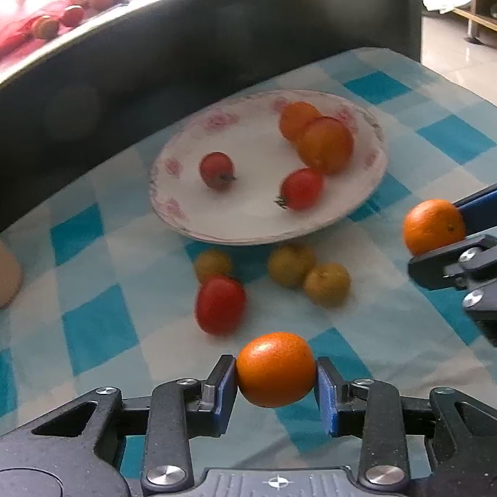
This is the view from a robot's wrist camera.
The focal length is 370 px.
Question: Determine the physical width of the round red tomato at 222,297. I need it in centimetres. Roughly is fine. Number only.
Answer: 3

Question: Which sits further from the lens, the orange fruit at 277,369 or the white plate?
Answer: white plate

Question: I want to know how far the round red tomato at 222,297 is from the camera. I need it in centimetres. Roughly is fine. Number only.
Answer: 21

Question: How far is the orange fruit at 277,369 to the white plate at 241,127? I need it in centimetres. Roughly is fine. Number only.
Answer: 25

